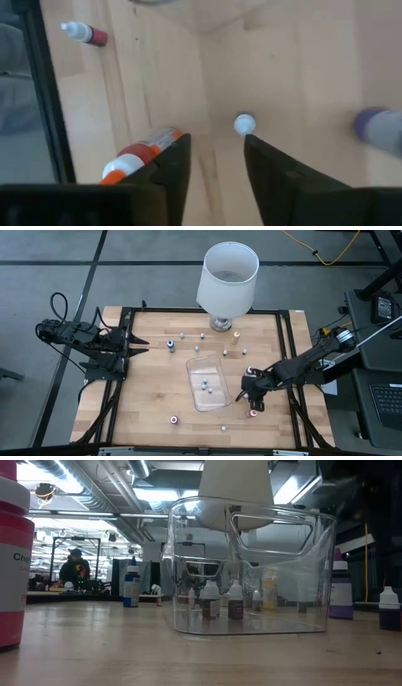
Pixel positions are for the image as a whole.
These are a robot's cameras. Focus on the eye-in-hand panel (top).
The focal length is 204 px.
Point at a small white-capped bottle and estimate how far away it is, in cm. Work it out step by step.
Pixel: (244, 124)
Edges: (234, 128), (255, 121)
Span in the image = sqrt((255 - 234)^2 + (128 - 121)^2) = 22 px
Physical span ≈ 2.0 cm
Depth = focal length * physical span / span in the image = 204 * 2.0 / 22 = 18.5 cm
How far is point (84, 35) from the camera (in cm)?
20.4
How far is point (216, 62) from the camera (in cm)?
19.8
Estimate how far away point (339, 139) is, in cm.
18.0
